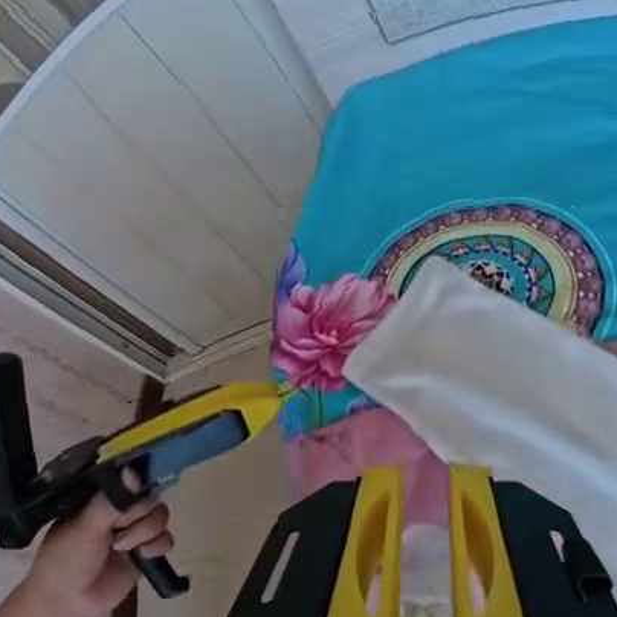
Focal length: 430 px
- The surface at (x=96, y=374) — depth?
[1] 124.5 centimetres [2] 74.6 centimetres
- [1] 124.5 centimetres
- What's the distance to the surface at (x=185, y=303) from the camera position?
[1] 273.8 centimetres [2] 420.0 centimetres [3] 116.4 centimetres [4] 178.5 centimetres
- [3] 116.4 centimetres
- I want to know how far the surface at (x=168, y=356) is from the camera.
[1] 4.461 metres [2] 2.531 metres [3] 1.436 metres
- [3] 1.436 metres
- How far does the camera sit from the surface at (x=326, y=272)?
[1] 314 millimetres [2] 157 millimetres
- [1] 314 millimetres
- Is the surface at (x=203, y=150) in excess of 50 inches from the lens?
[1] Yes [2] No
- [2] No
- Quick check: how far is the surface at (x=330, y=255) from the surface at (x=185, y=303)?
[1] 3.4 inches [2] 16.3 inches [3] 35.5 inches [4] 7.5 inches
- [3] 35.5 inches
